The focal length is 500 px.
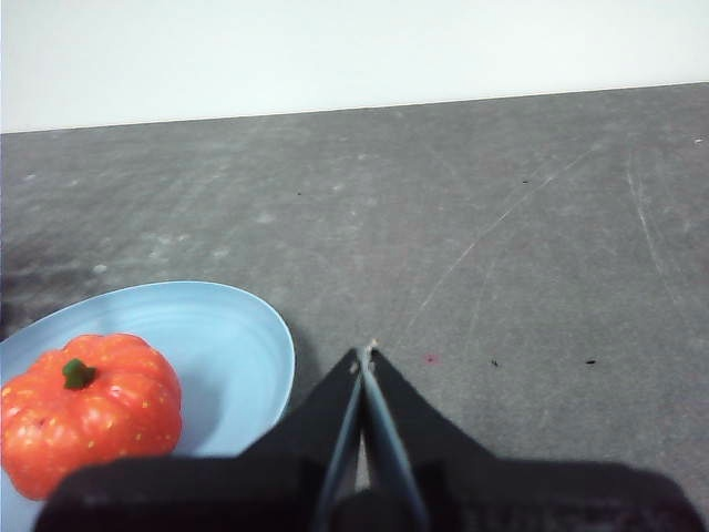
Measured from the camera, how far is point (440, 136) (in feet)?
1.990

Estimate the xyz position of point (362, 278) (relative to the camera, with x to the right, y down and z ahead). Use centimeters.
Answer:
(0.0, 1.1, 37.4)

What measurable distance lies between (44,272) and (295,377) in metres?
0.273

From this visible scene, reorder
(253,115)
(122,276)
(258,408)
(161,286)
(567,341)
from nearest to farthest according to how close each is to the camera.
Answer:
1. (258,408)
2. (567,341)
3. (161,286)
4. (122,276)
5. (253,115)

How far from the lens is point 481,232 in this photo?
16.24 inches

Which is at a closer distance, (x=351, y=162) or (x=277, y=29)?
(x=351, y=162)

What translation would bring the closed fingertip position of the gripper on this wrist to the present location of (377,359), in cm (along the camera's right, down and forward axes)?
(0.4, -0.3, -1.1)

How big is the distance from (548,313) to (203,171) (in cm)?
43.3

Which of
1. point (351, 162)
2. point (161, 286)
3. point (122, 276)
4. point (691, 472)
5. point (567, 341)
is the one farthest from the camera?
point (351, 162)

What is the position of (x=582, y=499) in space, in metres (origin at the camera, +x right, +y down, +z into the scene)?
(0.023, 0.025, 0.053)

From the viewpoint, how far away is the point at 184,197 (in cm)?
53.0

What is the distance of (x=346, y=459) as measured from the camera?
9.7 centimetres

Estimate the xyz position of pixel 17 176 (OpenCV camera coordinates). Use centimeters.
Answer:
(-43.9, -11.1, 63.5)

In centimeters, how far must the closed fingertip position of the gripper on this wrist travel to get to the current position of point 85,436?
13.8

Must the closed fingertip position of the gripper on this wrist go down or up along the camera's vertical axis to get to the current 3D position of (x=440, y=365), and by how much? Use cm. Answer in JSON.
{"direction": "down", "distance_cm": 3.3}

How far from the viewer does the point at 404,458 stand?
0.257 feet

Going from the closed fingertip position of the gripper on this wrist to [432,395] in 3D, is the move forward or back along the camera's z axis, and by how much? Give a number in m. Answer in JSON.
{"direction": "forward", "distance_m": 0.141}

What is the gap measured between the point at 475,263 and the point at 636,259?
0.366 ft

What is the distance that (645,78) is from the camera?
2.279 feet

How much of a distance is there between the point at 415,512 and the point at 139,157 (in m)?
0.675

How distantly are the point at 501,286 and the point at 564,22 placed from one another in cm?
49.0

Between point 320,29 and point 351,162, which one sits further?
point 320,29

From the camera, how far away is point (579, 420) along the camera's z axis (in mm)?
252

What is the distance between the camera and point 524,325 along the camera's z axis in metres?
0.314

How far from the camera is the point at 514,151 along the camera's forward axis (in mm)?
546

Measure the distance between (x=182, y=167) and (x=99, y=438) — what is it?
45.6 cm

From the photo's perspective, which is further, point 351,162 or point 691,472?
point 351,162
